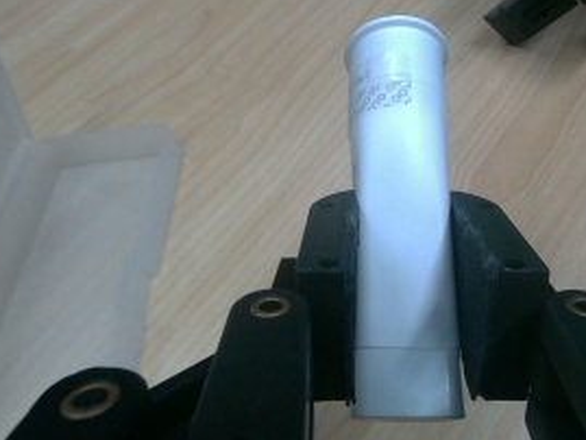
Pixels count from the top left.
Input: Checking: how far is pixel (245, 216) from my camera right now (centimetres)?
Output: It's roughly 22.2cm from the lens.
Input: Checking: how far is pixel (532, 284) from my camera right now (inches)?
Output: Roughly 2.8in from the viewpoint.
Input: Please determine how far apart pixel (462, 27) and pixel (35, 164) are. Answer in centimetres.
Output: roughly 24.2cm
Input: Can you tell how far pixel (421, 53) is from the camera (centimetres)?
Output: Estimated at 11.6cm.
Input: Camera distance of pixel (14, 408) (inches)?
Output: Roughly 7.8in.
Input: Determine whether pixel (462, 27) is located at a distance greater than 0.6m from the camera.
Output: No
